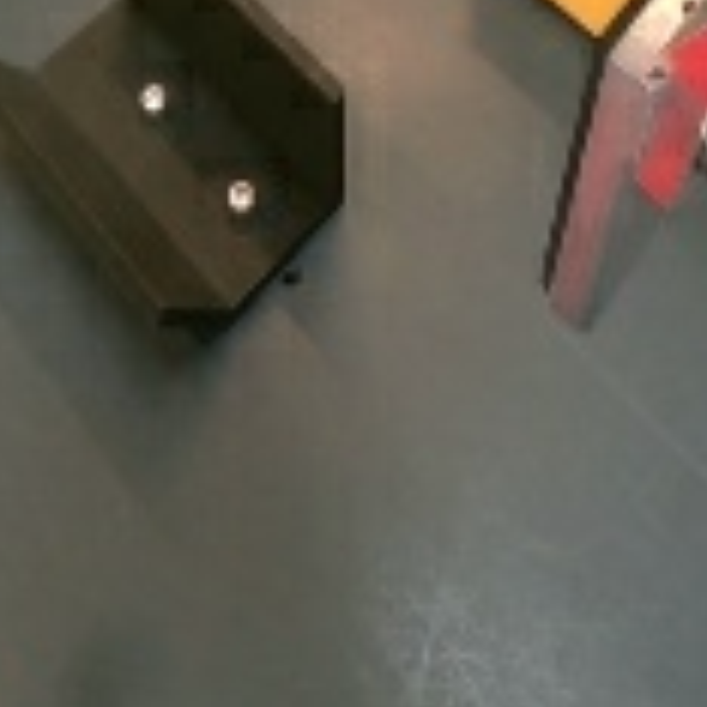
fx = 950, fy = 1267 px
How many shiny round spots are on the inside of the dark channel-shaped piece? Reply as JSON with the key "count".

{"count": 2}

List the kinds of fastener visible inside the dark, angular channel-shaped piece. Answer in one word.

Screws

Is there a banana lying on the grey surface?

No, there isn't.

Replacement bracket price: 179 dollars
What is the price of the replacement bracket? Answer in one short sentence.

The replacement bracket costs 179 dollars.

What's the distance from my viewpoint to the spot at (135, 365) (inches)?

about 13.1 inches

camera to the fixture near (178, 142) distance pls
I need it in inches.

about 14.2 inches

